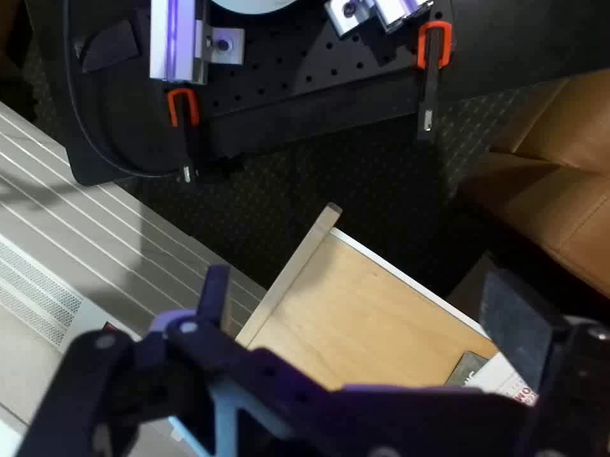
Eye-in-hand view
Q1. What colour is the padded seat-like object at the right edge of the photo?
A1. It is brown.

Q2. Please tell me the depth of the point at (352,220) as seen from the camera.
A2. 1235 mm from the camera.

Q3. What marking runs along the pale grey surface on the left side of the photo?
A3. It has long, parallel lines running along it.

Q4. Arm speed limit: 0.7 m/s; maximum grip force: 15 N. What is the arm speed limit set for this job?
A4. The arm speed limit is 0.7 m/s.

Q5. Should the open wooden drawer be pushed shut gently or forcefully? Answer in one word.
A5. Gently

